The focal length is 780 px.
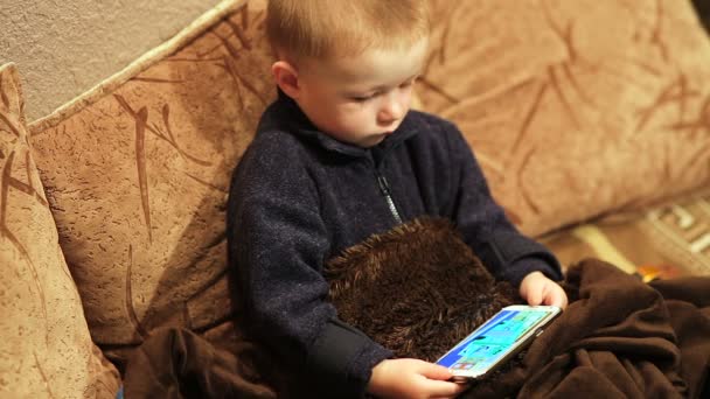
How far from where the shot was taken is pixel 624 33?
1.54 m

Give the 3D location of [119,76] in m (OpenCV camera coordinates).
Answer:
(-0.34, -0.18, 1.12)

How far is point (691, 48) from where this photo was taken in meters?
1.59

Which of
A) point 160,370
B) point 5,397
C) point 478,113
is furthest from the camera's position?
point 478,113

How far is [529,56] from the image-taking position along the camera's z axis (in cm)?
148

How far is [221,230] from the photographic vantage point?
46.8 inches

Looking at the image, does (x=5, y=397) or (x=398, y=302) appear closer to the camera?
(x=5, y=397)

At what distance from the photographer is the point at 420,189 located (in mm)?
1243

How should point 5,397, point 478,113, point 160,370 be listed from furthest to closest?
point 478,113 > point 160,370 > point 5,397

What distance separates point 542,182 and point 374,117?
51cm

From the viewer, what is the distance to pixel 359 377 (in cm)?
103

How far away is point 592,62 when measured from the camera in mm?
1515

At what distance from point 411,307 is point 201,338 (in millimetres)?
301

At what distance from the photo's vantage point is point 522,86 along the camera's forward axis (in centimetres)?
147

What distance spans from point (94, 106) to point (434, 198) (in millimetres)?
532

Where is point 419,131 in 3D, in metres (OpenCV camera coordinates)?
(0.10, -0.11, 1.23)

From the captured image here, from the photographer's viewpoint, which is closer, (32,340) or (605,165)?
(32,340)

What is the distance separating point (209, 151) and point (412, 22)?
367 mm

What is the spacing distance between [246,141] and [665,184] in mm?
865

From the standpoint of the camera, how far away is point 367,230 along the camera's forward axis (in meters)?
1.16

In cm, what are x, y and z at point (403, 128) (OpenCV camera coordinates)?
(7, -11, 119)

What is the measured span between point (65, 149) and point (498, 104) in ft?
2.56

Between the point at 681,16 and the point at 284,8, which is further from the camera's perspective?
the point at 681,16
